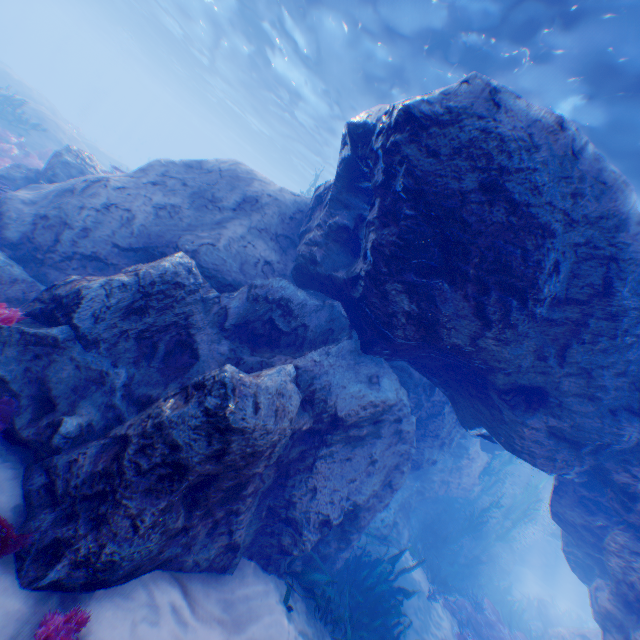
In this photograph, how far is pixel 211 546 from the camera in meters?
4.19

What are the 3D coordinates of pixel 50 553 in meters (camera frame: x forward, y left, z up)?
(2.88, 2.42, -2.10)

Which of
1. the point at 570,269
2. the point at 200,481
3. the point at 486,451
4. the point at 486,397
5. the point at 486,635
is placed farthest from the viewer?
the point at 486,451

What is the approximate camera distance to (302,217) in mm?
7344

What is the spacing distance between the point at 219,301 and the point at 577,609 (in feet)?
76.6

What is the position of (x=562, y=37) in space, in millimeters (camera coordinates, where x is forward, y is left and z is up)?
(7094, -5376, 6262)

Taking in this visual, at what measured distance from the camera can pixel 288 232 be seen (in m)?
7.13

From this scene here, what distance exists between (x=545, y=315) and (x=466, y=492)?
1122cm

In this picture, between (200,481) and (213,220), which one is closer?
(200,481)

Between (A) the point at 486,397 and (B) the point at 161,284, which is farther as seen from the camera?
(A) the point at 486,397

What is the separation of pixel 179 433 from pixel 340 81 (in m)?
16.8

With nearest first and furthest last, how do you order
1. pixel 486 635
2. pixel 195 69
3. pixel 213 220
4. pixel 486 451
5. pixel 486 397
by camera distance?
pixel 486 397 → pixel 213 220 → pixel 486 635 → pixel 486 451 → pixel 195 69

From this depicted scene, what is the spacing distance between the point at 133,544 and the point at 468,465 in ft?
39.5

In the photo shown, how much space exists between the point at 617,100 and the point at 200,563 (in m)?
12.3

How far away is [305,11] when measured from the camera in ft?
39.8

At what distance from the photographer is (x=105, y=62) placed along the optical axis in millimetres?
77812

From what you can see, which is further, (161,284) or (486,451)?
(486,451)

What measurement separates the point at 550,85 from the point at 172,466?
11.7 meters

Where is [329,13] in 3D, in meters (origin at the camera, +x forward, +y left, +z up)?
(11.37, -0.34, 10.89)

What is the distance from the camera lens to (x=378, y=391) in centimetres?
552

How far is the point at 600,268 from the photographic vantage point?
4090 mm

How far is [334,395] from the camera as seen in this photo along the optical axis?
525 cm

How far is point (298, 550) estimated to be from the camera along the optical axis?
200 inches
